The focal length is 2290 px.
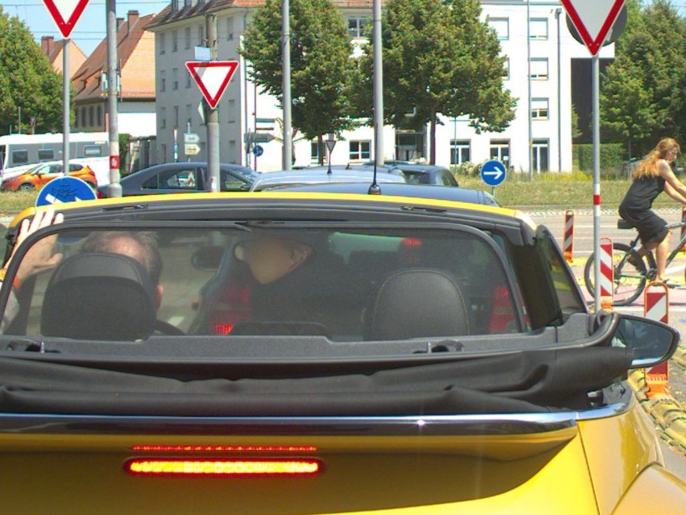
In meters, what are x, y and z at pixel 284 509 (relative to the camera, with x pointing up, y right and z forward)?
(-0.38, -0.09, 3.49)

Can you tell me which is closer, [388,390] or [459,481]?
[459,481]

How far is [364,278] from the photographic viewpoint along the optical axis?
183 inches

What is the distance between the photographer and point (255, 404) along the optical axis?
3.72m

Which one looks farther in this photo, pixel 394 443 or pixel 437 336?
pixel 437 336

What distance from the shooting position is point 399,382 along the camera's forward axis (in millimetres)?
3858

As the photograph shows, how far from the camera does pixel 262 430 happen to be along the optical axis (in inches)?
141

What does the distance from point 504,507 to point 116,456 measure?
593mm

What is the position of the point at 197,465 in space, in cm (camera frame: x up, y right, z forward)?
(-31, -22, 349)

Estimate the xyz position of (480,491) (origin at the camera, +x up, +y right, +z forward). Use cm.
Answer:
(-35, 21, 351)

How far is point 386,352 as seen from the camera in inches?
182

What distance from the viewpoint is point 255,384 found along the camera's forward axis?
3.83m

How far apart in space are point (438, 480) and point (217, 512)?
340 mm

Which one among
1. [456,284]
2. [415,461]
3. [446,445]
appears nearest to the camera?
[415,461]

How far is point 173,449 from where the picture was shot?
359cm

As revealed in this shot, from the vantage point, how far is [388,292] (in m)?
4.64

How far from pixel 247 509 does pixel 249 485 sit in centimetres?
5

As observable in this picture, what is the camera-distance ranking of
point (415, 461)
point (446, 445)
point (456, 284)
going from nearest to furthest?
point (415, 461), point (446, 445), point (456, 284)

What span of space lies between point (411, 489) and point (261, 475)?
9.8 inches

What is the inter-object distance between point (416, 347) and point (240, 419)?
1040mm

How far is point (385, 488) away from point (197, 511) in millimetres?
287

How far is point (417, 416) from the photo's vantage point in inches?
144

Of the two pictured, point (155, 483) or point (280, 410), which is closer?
point (155, 483)
